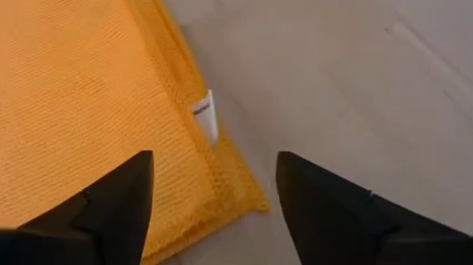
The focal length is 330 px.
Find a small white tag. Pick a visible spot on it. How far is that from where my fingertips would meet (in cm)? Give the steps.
Where the fingertips would meet: pixel (222, 170), depth ≈ 11.0 cm
Small white tag: pixel (204, 117), depth ≈ 14.3 cm
Forward = object depth - fingertip depth = 14.3 - 11.0 = 3.3 cm
Right of the fingertips ≈ -0.4 cm
Down from the fingertips ≈ -1.7 cm
Distance = √(forward² + right² + down²) = √(3.3² + (-0.4)² + (-1.7)²) = 3.7 cm
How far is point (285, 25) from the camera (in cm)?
16.3
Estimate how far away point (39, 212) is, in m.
0.140
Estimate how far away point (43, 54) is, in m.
0.174
